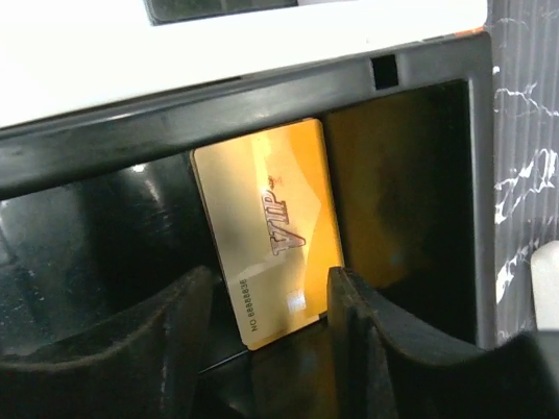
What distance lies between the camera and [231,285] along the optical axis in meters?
0.169

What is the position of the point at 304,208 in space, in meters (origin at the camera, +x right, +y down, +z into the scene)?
(0.010, 0.000, 0.174)

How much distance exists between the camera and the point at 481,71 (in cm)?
10.0

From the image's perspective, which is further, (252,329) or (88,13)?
(252,329)

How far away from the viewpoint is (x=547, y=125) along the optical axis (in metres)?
0.238

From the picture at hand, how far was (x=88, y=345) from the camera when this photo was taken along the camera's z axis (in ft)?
0.245

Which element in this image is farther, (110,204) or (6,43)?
(110,204)

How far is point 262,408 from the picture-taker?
166 millimetres

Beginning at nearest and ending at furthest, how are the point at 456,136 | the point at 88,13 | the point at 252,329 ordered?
the point at 456,136, the point at 88,13, the point at 252,329

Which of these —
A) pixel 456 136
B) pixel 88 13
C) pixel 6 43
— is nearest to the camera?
pixel 6 43

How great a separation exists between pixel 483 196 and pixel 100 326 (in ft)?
0.331

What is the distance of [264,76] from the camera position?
0.262 feet

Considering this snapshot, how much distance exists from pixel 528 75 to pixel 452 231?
0.157 metres

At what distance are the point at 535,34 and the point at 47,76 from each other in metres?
0.244

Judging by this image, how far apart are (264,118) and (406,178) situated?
0.219 feet

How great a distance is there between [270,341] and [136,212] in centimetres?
8.2

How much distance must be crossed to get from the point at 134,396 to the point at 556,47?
10.62 inches

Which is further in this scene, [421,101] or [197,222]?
[197,222]

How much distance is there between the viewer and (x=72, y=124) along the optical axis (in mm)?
67

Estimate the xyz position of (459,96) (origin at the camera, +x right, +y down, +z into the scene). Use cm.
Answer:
(4.5, -2.8, 10.2)

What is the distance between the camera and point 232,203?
16.0 centimetres

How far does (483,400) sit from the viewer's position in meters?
0.040

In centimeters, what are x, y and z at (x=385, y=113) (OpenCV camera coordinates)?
(3.4, -3.0, 13.0)
